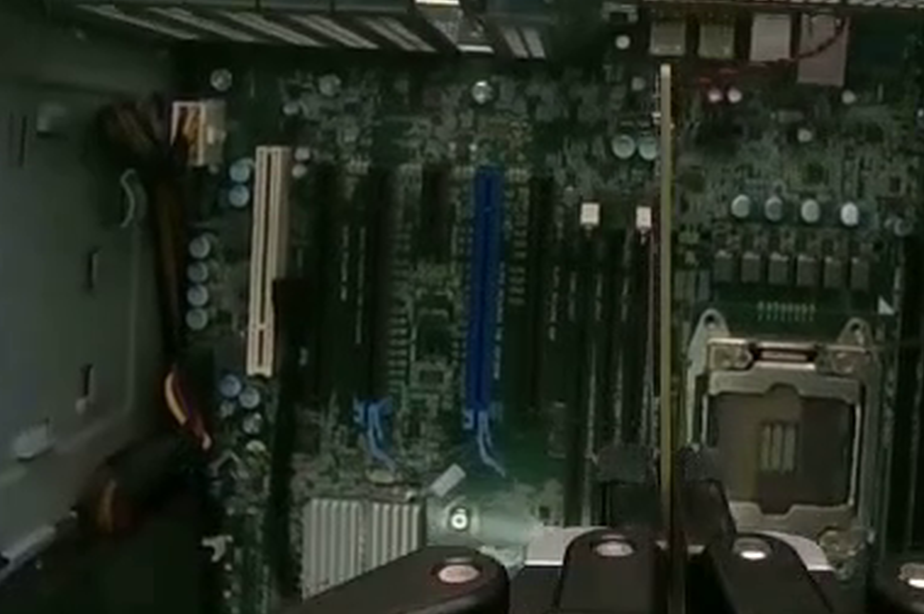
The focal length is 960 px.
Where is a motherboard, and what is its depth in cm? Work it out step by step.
Position in the image: (432, 320)
Edge pixels: (187, 343), (902, 292)
Size in the image = √((902 − 187)² + (343 − 292)²) = 717 px
Real size ≈ 27.9 cm
Distance from the camera = focal length × real size / size in the image = 960 × 27.9 / 717 = 37.4 cm
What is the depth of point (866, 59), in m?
0.370
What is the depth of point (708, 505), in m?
0.132
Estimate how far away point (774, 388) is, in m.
0.370
